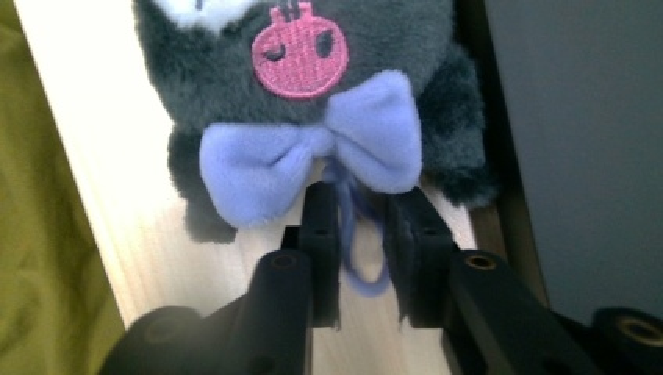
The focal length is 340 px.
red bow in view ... NO
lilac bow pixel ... (377, 133)
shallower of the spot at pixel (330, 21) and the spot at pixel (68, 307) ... spot at pixel (330, 21)
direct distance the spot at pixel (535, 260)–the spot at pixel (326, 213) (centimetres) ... 7.2
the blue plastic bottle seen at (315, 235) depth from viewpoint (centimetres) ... no blue plastic bottle in this image
